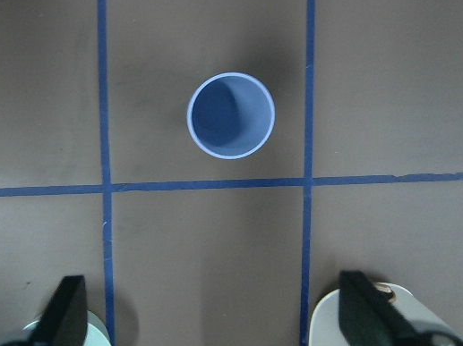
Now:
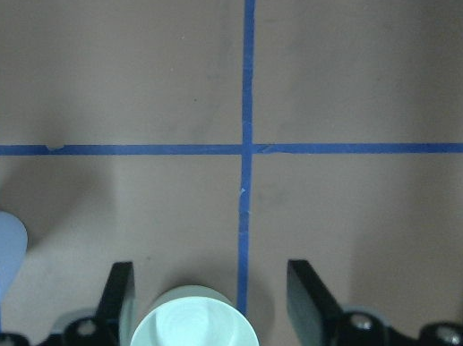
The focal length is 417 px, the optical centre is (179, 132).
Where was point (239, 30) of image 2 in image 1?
[95, 92]
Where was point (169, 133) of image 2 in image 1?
[40, 177]
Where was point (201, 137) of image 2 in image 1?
[67, 179]
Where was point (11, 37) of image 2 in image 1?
out of view
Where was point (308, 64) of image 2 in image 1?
[154, 118]
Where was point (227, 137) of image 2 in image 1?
[90, 178]
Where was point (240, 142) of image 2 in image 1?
[101, 183]
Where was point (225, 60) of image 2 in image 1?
[84, 116]
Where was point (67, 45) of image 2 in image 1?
out of view
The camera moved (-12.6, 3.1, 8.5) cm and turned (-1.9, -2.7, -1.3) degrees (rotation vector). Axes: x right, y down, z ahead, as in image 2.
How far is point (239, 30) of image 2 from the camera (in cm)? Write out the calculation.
In image 1: (95, 92)
Lens distortion: small
Without the rotation = (95, 92) rotated by (1.9, 2.7, 1.3) degrees = (116, 77)
Disparity in x = 116 - 239 = -123 px
Pixels from centre = 116 - 179 = -63 px
Depth = (focal length * move right - pixels from centre * move ahead) / disparity = (417 * (-12.6) - (-63) * 8.5) / (-123) = (-5254.2 - (-535.5)) / (-123) = -4718.7 / (-123) = 38.4 cm
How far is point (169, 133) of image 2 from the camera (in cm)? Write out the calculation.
In image 1: (40, 177)
Lens distortion: small
Without the rotation = (40, 177) rotated by (1.9, 2.7, 1.3) degrees = (61, 160)
Disparity in x = 61 - 169 = -108 px
Pixels from centre = 61 - 179 = -118 px
Depth = (focal length * move right - pixels from centre * move ahead) / disparity = (417 * (-12.6) - (-118) * 8.5) / (-108) = (-5254.2 - (-1003)) / (-108) = -4251.2 / (-108) = 39.4 cm
